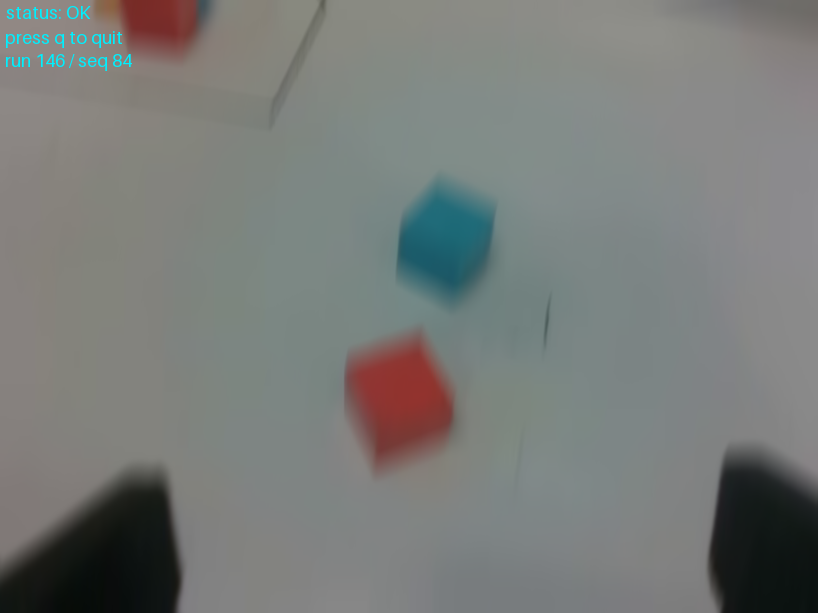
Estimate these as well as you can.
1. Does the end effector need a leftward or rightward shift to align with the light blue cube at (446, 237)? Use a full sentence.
Compared with the jaws, the light blue cube at (446, 237) is off to the right.
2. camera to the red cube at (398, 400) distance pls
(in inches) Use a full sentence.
From where the picture was taken, the red cube at (398, 400) is about 14 in away.
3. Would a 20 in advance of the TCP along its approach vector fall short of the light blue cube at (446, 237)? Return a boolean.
false
